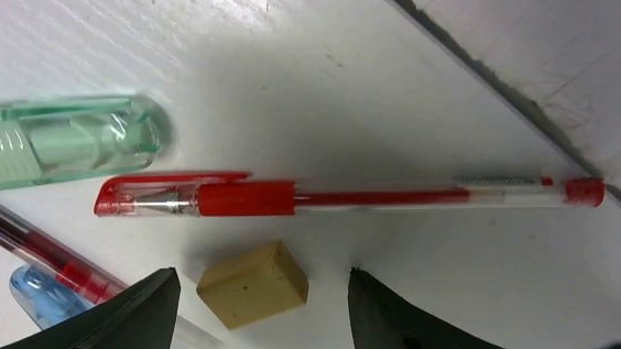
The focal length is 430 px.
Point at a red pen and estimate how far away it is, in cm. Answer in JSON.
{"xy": [198, 193], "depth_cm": 13.3}
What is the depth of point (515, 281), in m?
0.14
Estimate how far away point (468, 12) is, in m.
0.10
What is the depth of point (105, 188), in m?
0.14
